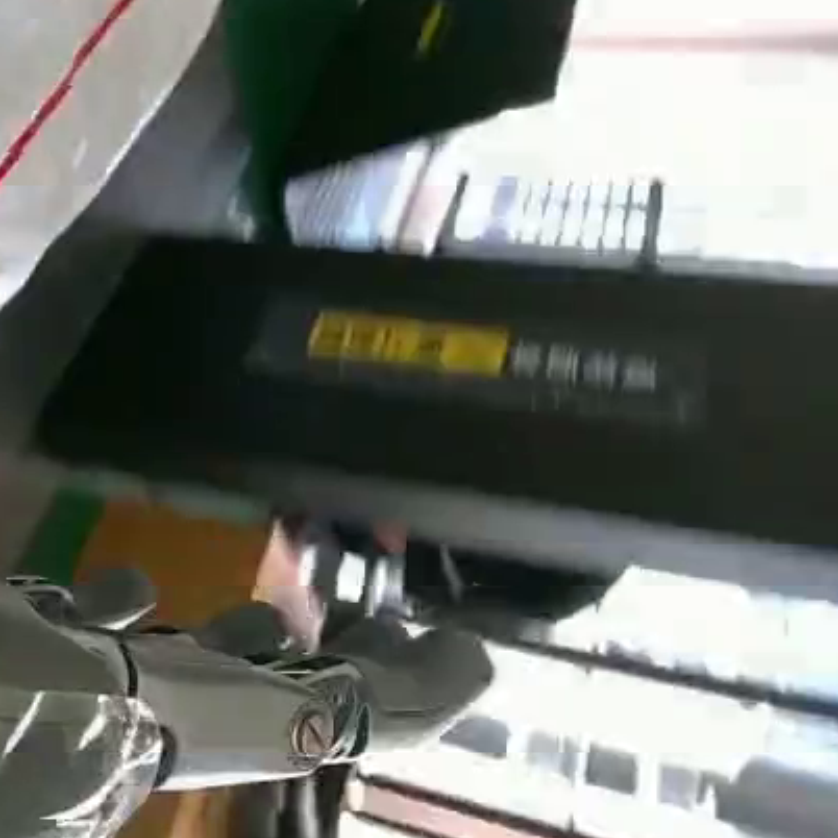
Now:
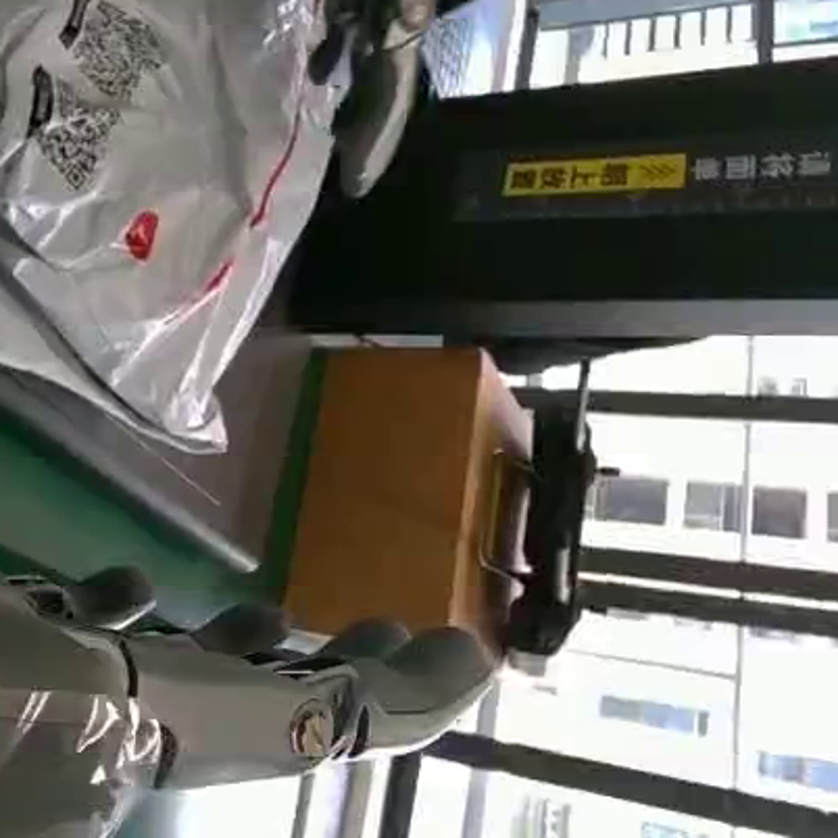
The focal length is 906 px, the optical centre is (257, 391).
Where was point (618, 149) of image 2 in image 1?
[436, 314]
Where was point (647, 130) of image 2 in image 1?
[471, 306]
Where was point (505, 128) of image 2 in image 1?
[323, 272]
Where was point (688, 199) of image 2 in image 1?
[503, 384]
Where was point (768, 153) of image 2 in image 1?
[593, 349]
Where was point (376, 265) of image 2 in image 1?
[149, 400]
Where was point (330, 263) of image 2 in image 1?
[100, 389]
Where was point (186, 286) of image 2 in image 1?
out of view
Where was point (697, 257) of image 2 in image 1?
[502, 450]
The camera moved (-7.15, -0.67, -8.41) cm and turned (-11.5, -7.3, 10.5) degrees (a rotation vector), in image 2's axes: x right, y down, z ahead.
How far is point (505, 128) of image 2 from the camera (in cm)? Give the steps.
Same point in image 1: (323, 272)
Lens distortion: small
With the camera's turn undone = (323, 272) rotated by (11.5, 7.3, -10.5) degrees = (405, 54)
Disparity in x = 405 - 505 = -100 px
Pixels from centre = 405 - 257 = 148 px
Depth = (focal length × move right - pixels from centre × move ahead) / disparity = (906 × (-7.15) - 148 × (-8.41)) / (-100) = (-6477.9 - (-1244.68)) / (-100) = -5233.22 / (-100) = 52.3 cm
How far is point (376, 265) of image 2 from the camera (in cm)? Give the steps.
Same point in image 1: (149, 400)
Lens distortion: small
With the camera's turn undone = (149, 400) rotated by (11.5, 7.3, -10.5) degrees = (251, 227)
Disparity in x = 251 - 376 = -125 px
Pixels from centre = 251 - 257 = -6 px
Depth = (focal length × move right - pixels from centre × move ahead) / disparity = (906 × (-7.15) - (-6) × (-8.41)) / (-125) = (-6477.9 - 50.46) / (-125) = -6528.36 / (-125) = 52.2 cm
